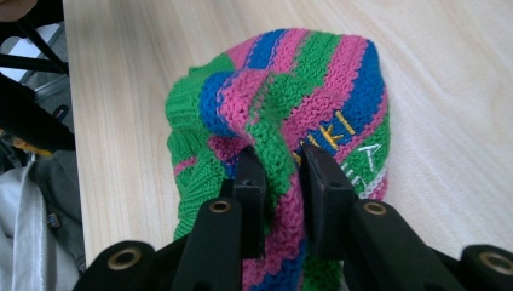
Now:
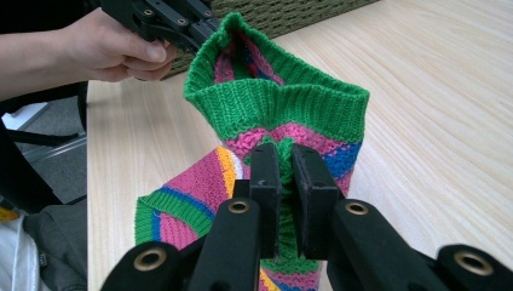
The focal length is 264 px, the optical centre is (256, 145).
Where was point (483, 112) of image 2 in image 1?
out of view
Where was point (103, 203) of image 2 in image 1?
[98, 167]
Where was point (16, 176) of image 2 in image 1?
[18, 115]
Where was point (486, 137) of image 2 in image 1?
out of view
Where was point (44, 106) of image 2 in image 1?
[57, 28]
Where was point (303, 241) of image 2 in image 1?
on the gripper
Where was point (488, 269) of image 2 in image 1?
on the gripper
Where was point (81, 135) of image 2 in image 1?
hidden
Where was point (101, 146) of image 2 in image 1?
[88, 79]
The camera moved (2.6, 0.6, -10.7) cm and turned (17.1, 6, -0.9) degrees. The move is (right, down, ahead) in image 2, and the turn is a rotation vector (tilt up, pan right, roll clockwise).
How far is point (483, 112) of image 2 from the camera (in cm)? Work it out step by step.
Same point in image 1: out of view, so can't triangulate
Depth by eye ~ 26.0 cm
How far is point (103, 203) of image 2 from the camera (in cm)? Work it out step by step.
Same point in image 1: (98, 167)
Lens distortion: small
With the camera's turn undone = (98, 167) rotated by (-17.1, -6, 0.9) degrees = (42, 253)
Shift in x = 42 - 103 = -61 px
Pixels from centre = 42 - 256 = -214 px
Depth = (focal length * move right - pixels from centre * move ahead) / shift = (264 * 2.6 - (-214) * (-10.7)) / (-61) = (686.4 - 2289.8) / (-61) = -1603.4 / (-61) = 26.3 cm
